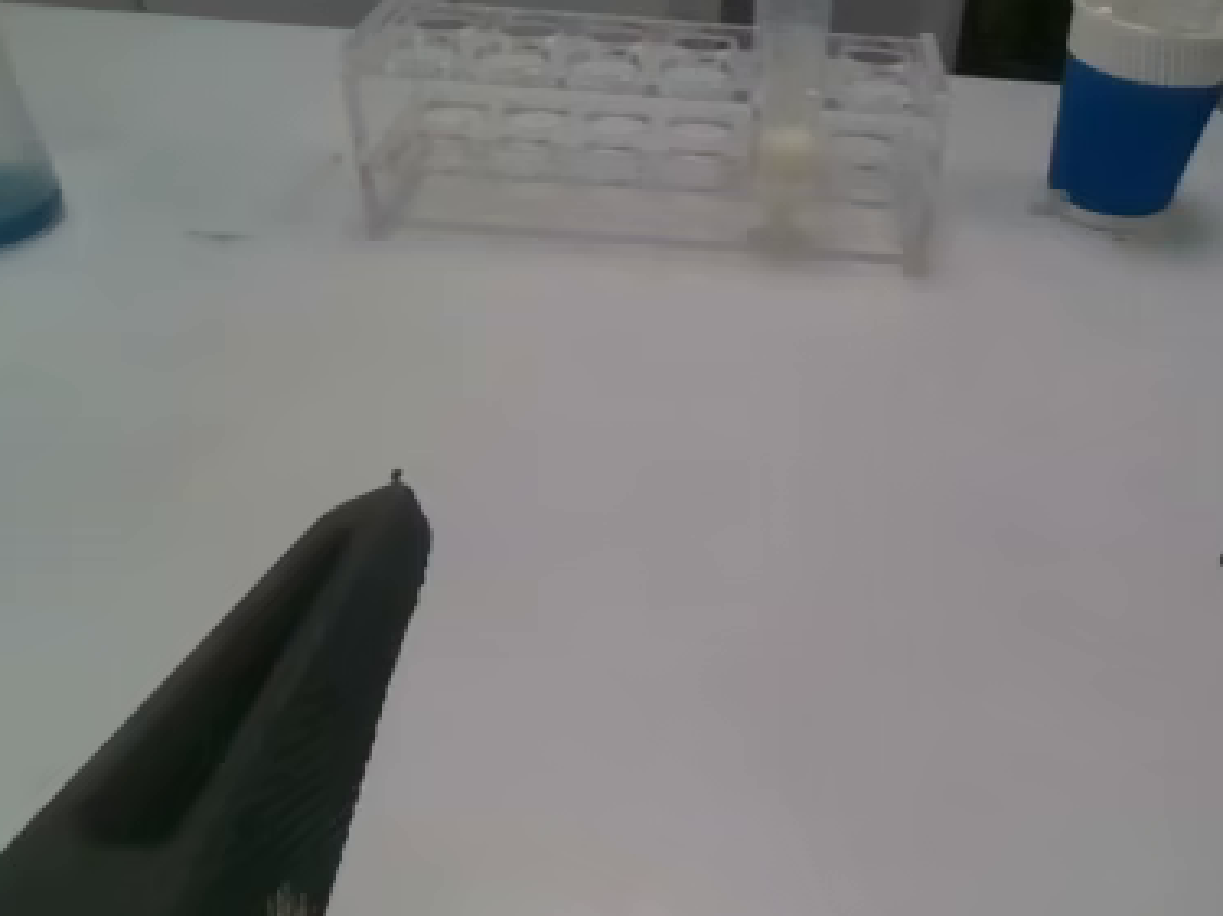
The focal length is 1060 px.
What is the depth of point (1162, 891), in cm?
24.8
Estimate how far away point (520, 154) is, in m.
0.456
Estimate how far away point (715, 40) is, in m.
0.458
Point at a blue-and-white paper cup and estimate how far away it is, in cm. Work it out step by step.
Pixel: (1156, 47)
Endpoints: (1060, 93), (1209, 114)
Size in pixels = sqrt((1209 - 1060)^2 + (114 - 93)^2) = 150 px
Real size: about 6.3 cm
Distance from the camera = focal length * real size / size in pixels = 1060 * 6.3 / 150 = 44.5 cm
